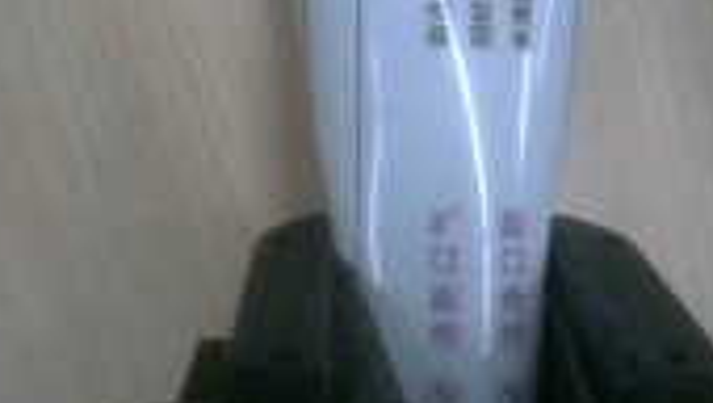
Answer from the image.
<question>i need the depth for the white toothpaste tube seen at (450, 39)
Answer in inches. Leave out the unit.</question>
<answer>3</answer>
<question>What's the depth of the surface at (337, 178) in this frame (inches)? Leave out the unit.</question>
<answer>3</answer>
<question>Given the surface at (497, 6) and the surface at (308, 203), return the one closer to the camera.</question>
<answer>surface at (497, 6)</answer>
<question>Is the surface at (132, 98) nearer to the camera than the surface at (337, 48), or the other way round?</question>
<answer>surface at (337, 48)</answer>
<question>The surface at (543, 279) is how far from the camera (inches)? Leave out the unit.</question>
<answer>3</answer>
